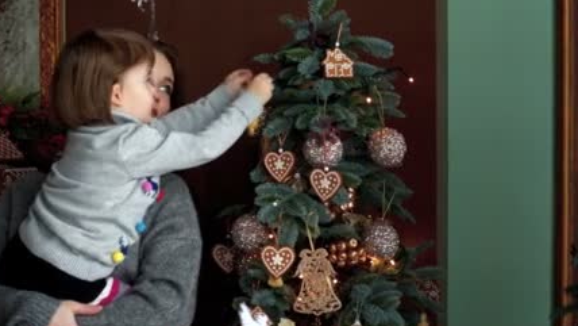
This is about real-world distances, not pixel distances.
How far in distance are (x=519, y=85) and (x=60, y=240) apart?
1525mm

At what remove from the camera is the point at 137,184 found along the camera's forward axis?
2.11 metres

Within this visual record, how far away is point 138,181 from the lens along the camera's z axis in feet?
6.93

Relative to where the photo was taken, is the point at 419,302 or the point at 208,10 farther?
the point at 208,10

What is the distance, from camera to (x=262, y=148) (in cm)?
229

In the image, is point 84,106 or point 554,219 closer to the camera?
point 84,106

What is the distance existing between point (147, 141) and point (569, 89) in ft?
4.56

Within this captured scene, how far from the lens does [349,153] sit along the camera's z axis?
2327 mm

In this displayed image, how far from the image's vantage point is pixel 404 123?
283 cm

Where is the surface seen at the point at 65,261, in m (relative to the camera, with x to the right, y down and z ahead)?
(-0.49, 0.22, 2.04)

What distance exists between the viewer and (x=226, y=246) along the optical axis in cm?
252

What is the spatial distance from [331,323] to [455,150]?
0.83 metres

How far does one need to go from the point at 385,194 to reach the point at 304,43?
1.41 ft

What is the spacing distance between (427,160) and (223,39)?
2.47 ft

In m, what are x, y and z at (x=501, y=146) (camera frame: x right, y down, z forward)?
(0.65, -0.05, 2.90)

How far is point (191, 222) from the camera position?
2178 millimetres

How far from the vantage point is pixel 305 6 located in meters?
2.89

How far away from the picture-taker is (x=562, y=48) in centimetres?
283

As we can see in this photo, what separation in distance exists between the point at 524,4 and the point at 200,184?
1.15 meters

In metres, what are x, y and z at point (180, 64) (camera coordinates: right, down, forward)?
(-0.35, -0.32, 3.02)
